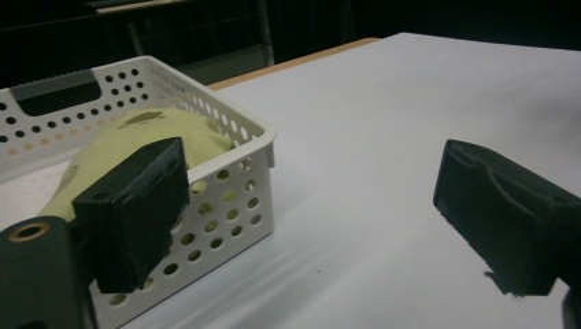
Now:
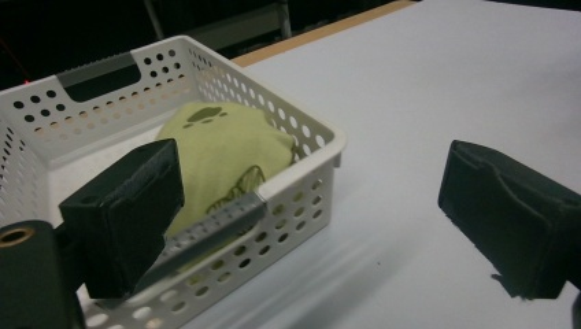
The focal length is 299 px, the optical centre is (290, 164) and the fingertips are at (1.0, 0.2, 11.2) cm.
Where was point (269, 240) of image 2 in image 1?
[199, 244]
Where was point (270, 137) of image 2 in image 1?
[204, 137]
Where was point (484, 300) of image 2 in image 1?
[428, 307]
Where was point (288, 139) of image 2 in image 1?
[225, 140]
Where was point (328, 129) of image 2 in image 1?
[260, 127]
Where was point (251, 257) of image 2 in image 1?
[178, 262]
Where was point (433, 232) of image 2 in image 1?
[380, 240]
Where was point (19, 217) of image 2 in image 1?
out of view
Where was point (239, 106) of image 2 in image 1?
[182, 111]
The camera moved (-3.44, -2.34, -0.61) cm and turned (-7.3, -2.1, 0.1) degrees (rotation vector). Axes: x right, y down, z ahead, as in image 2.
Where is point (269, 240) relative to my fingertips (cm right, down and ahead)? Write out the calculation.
Match in image 1: (199, 244)
Lens distortion: small
Without the rotation = (199, 244) rotated by (7.3, 2.1, -0.1) degrees = (213, 204)
Shift in x = 213 - 269 = -56 px
Pixels from centre = 213 - 290 = -77 px
Depth = (focal length × move right - pixels from centre × move ahead) / shift = (299 × (-3.44) - (-77) × (-0.61)) / (-56) = (-1028.56 - 46.97) / (-56) = -1075.53 / (-56) = 19.2 cm
Right of the camera = (x - centre x) × depth / focal length = (269 - 290) × 19.2 / 299 = -1.3 cm
Down from the camera = (y - centre y) × depth / focal length = (240 - 164) × 19.2 / 299 = 4.9 cm
Offset = (right, down, depth) - fingertips = (-1.3, 4.9, 19.2) - (1.0, 0.2, 11.2) = (-2.3, 4.7, 8.0) cm
Would closing now pinch that exact spot? no
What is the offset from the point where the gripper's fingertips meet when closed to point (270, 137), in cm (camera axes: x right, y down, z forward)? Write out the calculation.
Match in image 1: (204, 137)
Lens distortion: small
Without the rotation = (204, 137) rotated by (7.3, 2.1, -0.1) degrees = (214, 99)
Shift in x = 214 - 270 = -56 px
Pixels from centre = 214 - 290 = -76 px
Depth = (focal length × move right - pixels from centre × move ahead) / shift = (299 × (-3.44) - (-76) × (-0.61)) / (-56) = (-1028.56 - 46.36) / (-56) = -1074.92 / (-56) = 19.2 cm
Right of the camera = (x - centre x) × depth / focal length = (270 - 290) × 19.2 / 299 = -1.3 cm
Down from the camera = (y - centre y) × depth / focal length = (137 - 164) × 19.2 / 299 = -1.7 cm
Offset = (right, down, depth) - fingertips = (-1.3, -1.7, 19.2) - (1.0, 0.2, 11.2) = (-2.3, -1.9, 8.0) cm
Would closing now pinch that exact spot? no
